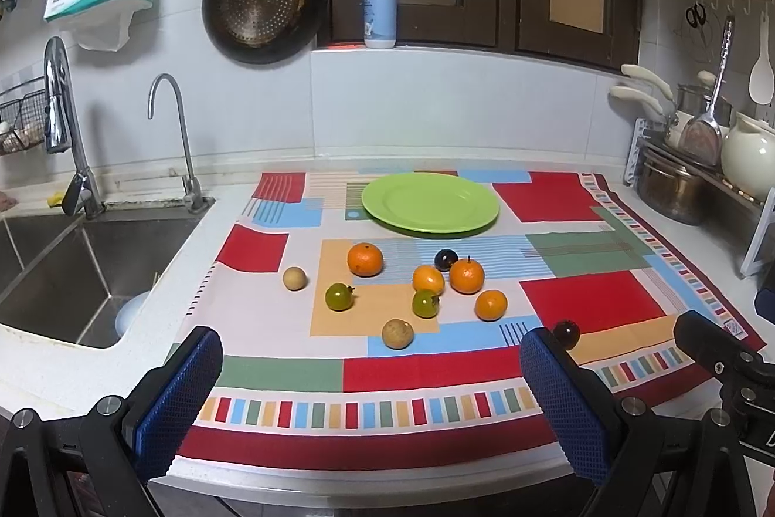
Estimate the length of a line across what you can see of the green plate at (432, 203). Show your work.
True size ≈ 21.6 cm
Opposite edges: (361, 196), (498, 209)
Size in the image = √((498 − 361)² + (209 − 196)²) = 138 px
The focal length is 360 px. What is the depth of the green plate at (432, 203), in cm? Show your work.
Depth = focal length × true size / size in the image = 360 × 21.6 / 138 = 56.3 cm
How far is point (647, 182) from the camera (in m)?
0.598
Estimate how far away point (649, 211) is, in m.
0.578
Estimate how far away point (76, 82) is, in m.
0.549
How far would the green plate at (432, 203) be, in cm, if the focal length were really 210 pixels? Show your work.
Depth = focal length × true size / size in the image = 210 × 21.6 / 138 = 32.9 cm
